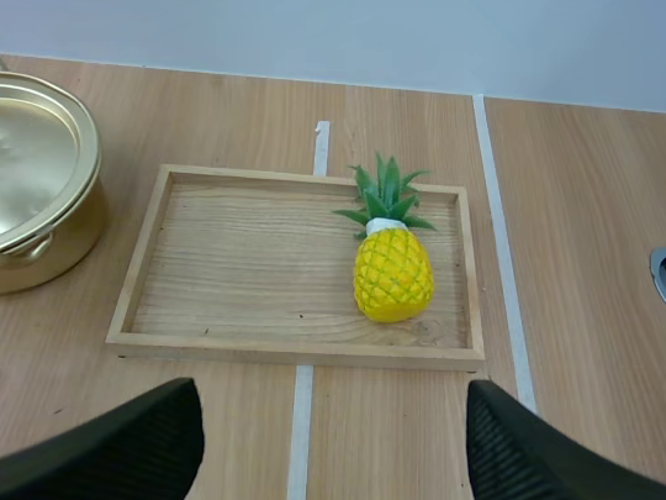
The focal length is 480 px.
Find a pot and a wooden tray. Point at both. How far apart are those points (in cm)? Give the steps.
Pot: pixel (33, 180), depth: about 31.6 cm
Wooden tray: pixel (237, 272), depth: about 37.1 cm
Offset across the image: about 13.5 cm
Depth offset = 37.1 - 31.6 = 5.5 cm
Straight-line distance = sqrt(offset across the image^2 + depth offset^2) = sqrt(13.5^2 + 5.5^2) = 14.6 cm
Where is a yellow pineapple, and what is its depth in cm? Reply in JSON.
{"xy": [390, 261], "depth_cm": 32.5}
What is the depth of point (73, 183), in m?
0.32
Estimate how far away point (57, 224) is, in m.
0.31
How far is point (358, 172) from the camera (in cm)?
35.7
